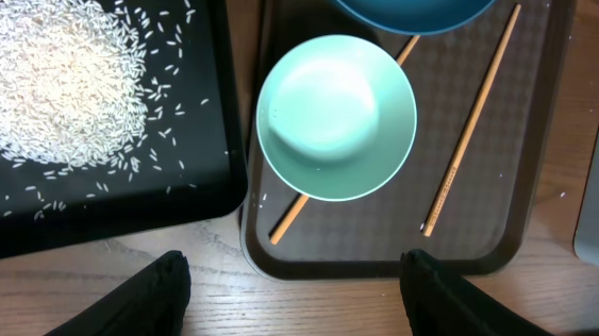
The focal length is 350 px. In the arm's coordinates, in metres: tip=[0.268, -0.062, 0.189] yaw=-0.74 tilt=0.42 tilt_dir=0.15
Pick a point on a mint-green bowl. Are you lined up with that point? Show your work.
Mint-green bowl: pixel (335, 107)
Going straight down, the gripper lands at: (226, 156)
Gap right in the picture ≈ 0.092 m
Gap up in the picture ≈ 0.040 m
Picture right, in the arm's axes = (cos(yaw), sin(yaw)) = (cos(-0.74), sin(-0.74)) = (0.738, -0.674)
Picture up, in the arm's axes = (-sin(yaw), cos(yaw)) = (0.674, 0.738)
Move = gap right × picture right + gap up × picture up = 0.092 × (0.738, -0.674) + 0.040 × (0.674, 0.738) = (0.095, -0.032) m
New position = tip + move = (0.268, -0.062) + (0.095, -0.032) = (0.363, -0.094) m
Distance to move = √(0.095² + (-0.032)²) = 0.100 m
Lined up (within 0.02 m)? 0.100 ≥ 0.02, so no
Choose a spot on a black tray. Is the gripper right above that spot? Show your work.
Black tray: pixel (136, 208)
Going straight down, the gripper lands at: (226, 156)
Gap right in the picture ≈ -0.070 m
Gap up in the picture ≈ -0.039 m
Picture right, in the arm's axes = (cos(yaw), sin(yaw)) = (cos(-0.74), sin(-0.74)) = (0.738, -0.674)
Picture up, in the arm's axes = (-sin(yaw), cos(yaw)) = (0.674, 0.738)
Move = gap right × picture right + gap up × picture up = -0.070 × (0.738, -0.674) + (-0.039) × (0.674, 0.738) = (-0.078, 0.018) m
New position = tip + move = (0.268, -0.062) + (-0.078, 0.018) = (0.190, -0.044) m
Distance to move = √((-0.078)² + 0.018²) = 0.080 m
Lined up (within 0.02 m)? 0.080 ≥ 0.02, so no
